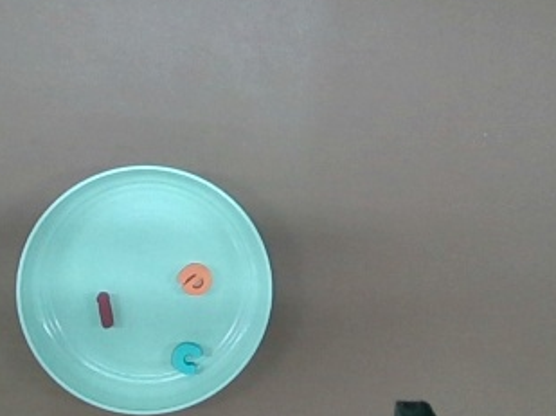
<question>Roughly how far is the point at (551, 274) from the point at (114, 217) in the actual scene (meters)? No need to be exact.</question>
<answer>0.37 m</answer>
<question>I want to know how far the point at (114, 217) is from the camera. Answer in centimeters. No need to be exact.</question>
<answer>55 cm</answer>
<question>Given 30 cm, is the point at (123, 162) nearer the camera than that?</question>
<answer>no</answer>
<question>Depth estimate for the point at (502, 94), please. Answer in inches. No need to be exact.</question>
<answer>23 in</answer>
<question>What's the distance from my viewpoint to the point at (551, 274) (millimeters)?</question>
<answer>617 mm</answer>
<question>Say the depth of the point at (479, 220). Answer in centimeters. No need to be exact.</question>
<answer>60 cm</answer>
